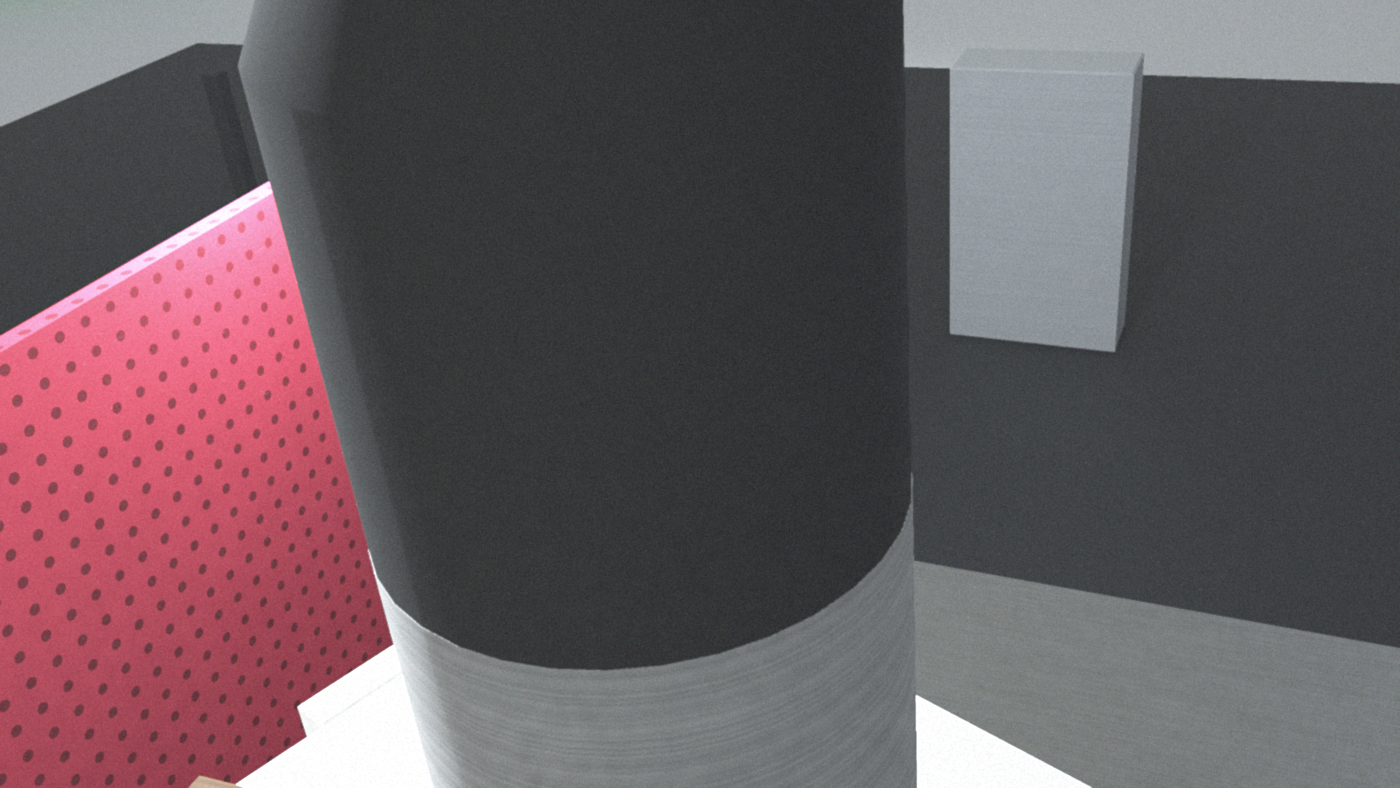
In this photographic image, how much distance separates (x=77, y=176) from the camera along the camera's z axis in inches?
185.63

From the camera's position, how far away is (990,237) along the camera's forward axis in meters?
2.962

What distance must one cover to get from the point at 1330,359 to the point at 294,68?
3057 millimetres

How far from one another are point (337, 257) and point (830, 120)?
6.1cm

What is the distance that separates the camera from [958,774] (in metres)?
0.363

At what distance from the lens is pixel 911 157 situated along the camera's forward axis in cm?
412.2

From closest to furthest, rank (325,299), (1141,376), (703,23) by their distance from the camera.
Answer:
(703,23) → (325,299) → (1141,376)

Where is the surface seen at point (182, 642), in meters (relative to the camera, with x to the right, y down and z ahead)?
(-0.407, 0.196, 1.057)

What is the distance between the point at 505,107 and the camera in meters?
0.143

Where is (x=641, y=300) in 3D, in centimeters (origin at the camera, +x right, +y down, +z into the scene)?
(-0.7, -1.1, 15.5)

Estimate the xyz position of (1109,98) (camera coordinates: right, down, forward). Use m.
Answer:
(0.825, -0.596, 2.707)

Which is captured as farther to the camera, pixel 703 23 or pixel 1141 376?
pixel 1141 376

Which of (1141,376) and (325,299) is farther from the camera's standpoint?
(1141,376)

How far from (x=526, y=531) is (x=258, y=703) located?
1.069 metres

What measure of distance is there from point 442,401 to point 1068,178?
9.239 ft

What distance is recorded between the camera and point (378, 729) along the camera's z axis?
1.310 feet

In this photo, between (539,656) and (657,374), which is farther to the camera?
(539,656)

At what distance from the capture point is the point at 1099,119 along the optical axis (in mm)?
2736

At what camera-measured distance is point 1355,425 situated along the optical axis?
8.697 feet

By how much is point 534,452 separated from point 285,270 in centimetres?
100.5

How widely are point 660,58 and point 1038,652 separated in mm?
930

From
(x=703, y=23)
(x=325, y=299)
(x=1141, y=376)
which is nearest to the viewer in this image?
(x=703, y=23)

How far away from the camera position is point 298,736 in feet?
3.951
